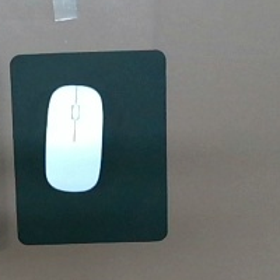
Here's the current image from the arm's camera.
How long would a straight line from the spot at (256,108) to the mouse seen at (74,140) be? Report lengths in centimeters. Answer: 19.6 centimeters
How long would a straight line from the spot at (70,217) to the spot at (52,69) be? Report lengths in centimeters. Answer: 16.2 centimeters
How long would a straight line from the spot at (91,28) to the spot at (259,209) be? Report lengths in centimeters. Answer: 26.7 centimeters
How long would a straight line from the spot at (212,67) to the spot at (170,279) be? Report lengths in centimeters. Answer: 23.5 centimeters
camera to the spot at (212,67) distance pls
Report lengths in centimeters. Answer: 58.6 centimeters
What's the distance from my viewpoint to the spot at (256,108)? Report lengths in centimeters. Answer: 60.1 centimeters
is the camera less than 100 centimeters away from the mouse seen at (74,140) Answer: Yes
